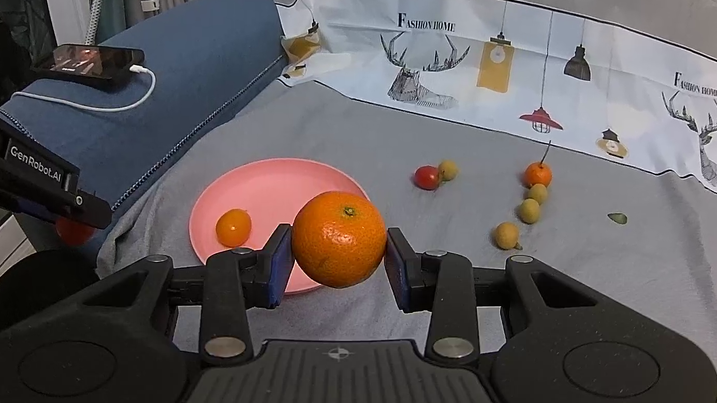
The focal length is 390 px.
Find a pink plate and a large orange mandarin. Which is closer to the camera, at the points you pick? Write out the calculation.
Pink plate: at (270, 189), depth ≈ 46.0 cm
Large orange mandarin: at (339, 233), depth ≈ 12.3 cm
Depths: 12.3 < 46.0
Closer: large orange mandarin
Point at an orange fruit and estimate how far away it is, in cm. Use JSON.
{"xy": [538, 172], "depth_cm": 46.1}
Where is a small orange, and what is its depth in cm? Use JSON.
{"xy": [233, 228], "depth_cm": 38.0}
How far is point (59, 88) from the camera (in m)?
0.359
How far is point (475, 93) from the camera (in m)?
0.666
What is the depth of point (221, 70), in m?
0.558
